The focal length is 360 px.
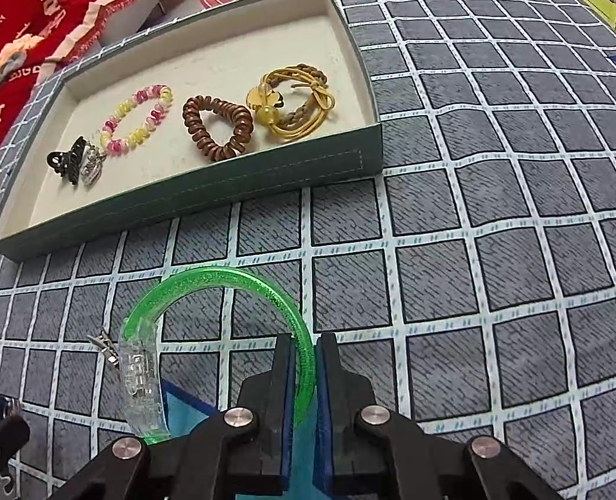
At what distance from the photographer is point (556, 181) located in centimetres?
16.4

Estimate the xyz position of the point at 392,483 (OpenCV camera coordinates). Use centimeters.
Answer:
(1.7, 4.5, 5.8)

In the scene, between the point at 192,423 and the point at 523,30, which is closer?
the point at 192,423

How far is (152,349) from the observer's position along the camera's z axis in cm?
12.9

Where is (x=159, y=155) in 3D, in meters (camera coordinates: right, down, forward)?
(-0.102, -0.065, 0.230)

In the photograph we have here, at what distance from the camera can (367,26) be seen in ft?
0.866

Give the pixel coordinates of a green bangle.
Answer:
[206,284]

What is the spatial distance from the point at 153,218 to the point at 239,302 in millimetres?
80

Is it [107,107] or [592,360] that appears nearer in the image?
[592,360]

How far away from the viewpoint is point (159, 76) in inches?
11.40

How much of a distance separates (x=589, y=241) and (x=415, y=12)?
0.247m

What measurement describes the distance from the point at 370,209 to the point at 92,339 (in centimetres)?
17.1

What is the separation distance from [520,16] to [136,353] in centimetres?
39.0

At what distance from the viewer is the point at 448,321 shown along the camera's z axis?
0.146 metres

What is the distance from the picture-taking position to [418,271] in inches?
6.28

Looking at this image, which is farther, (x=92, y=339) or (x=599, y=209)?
(x=92, y=339)

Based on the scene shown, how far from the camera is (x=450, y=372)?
0.136 m

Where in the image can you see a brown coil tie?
(218, 128)

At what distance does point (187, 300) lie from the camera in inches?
6.95
